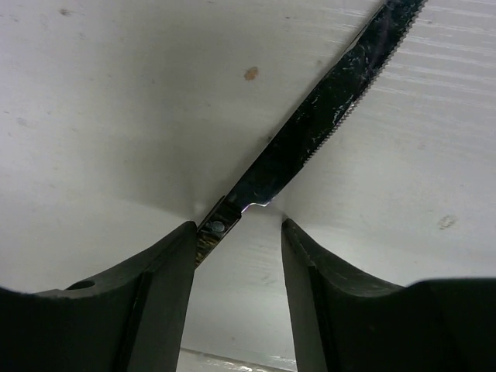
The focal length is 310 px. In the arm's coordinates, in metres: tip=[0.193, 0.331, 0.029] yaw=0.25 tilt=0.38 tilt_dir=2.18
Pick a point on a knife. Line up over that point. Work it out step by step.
Knife: at (331, 101)
Going straight down, the gripper lands at: (239, 225)
Gap right in the picture ≈ 0.037 m
Gap up in the picture ≈ 0.063 m
Picture right, in the arm's axes = (cos(yaw), sin(yaw)) = (cos(0.25), sin(0.25)) = (0.969, 0.247)
Picture up, in the arm's axes = (-sin(yaw), cos(yaw)) = (-0.247, 0.969)
Move = gap right * picture right + gap up * picture up = 0.037 * (0.969, 0.247) + 0.063 * (-0.247, 0.969) = (0.020, 0.070) m
Goal = tip + move = (0.193, 0.331) + (0.020, 0.070) = (0.213, 0.401) m
Distance to move = sqrt(0.020^2 + 0.070^2) = 0.073 m
Lined up already (within 0.02 m)? 0.073 >= 0.02, so no
